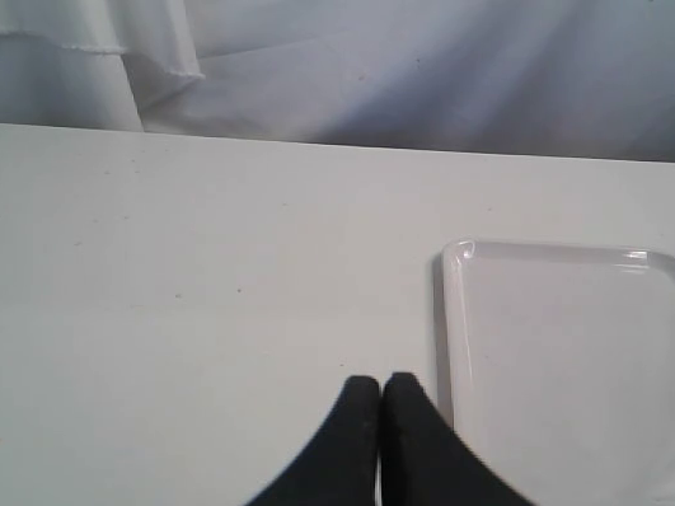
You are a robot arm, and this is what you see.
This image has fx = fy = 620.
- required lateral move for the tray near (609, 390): right
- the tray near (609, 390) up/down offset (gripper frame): 0.13 metres down
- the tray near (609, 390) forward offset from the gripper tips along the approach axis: 0.23 metres
